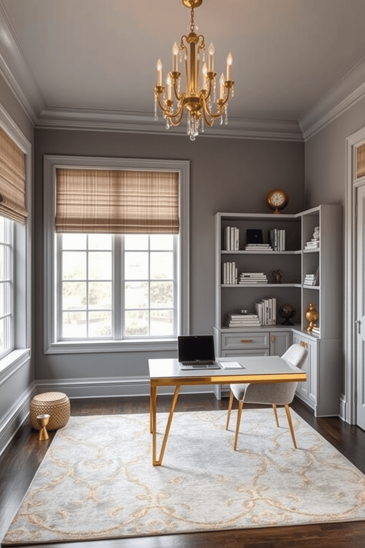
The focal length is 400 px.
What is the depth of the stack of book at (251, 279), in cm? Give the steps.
Edge pixels: (238, 279), (267, 279)
True span ≈ 33.6 cm
Apparent span = 267 − 238 = 29 px
Distance from the camera = focal length × true span ÷ apparent span = 400 × 33.6 ÷ 29 = 463.4 cm
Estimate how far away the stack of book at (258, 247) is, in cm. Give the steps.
Edge pixels: (244, 247), (271, 247)
True span ≈ 32.1 cm
Apparent span = 271 − 244 = 27 px
Distance from the camera = focal length × true span ÷ apparent span = 400 × 32.1 ÷ 27 = 475.6 cm
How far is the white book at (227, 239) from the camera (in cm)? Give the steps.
Edge pixels: (227, 226), (227, 250)
True span ≈ 28.4 cm
Apparent span = 250 − 226 = 24 px
Distance from the camera = focal length × true span ÷ apparent span = 400 × 28.4 ÷ 24 = 473.3 cm
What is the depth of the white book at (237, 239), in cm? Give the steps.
Edge pixels: (236, 227), (236, 250)
True span ≈ 26.5 cm
Apparent span = 250 − 227 = 23 px
Distance from the camera = focal length × true span ÷ apparent span = 400 × 26.5 ÷ 23 = 460.9 cm
